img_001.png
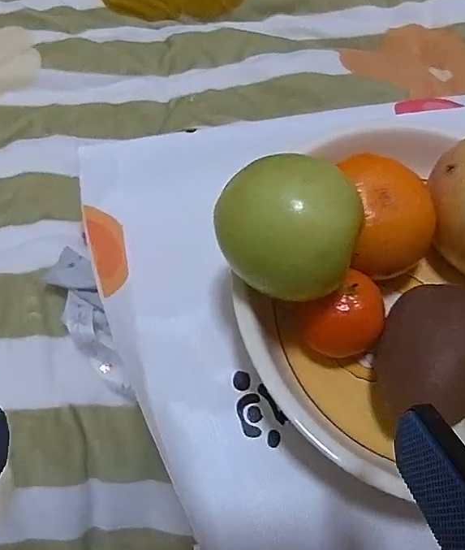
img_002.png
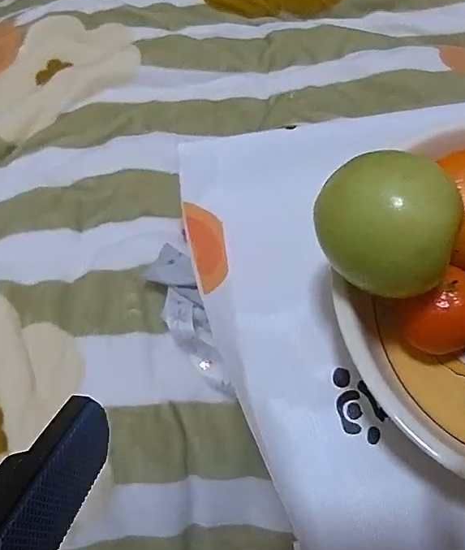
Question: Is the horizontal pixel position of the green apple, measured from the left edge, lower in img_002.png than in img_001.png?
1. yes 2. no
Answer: 2

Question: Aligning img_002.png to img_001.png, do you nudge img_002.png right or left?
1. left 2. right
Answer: 1

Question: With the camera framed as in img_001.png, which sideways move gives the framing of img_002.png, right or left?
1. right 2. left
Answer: 2

